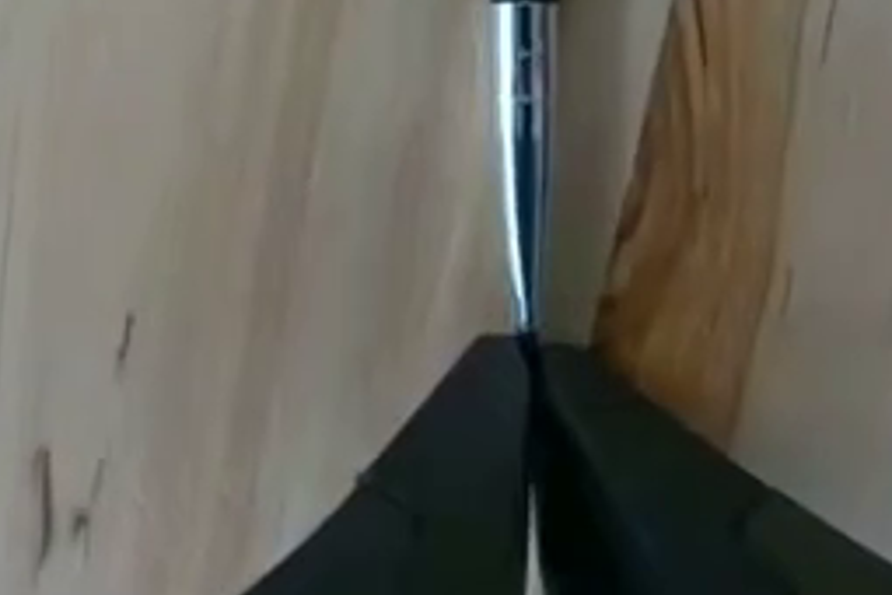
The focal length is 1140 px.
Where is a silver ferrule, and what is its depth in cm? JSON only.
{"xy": [522, 29], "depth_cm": 9.2}
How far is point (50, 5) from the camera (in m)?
0.10
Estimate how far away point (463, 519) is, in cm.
6.9
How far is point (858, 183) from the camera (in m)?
0.09
